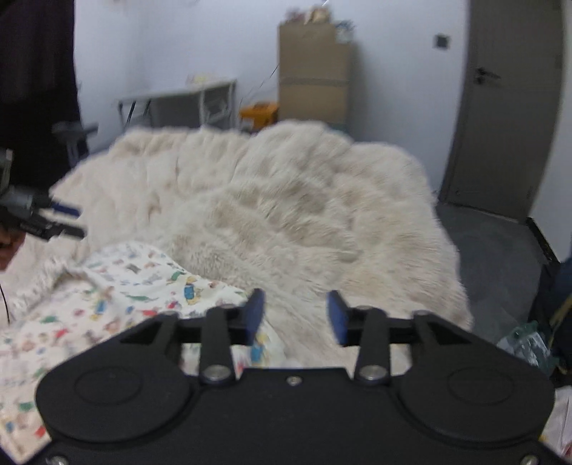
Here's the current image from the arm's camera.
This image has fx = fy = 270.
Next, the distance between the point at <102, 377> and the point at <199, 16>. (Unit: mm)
2370
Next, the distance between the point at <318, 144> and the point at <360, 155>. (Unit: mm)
96
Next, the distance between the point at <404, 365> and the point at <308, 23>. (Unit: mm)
1483
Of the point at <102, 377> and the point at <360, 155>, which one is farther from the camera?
point at <360, 155>
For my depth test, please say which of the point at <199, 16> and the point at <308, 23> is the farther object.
point at <199, 16>
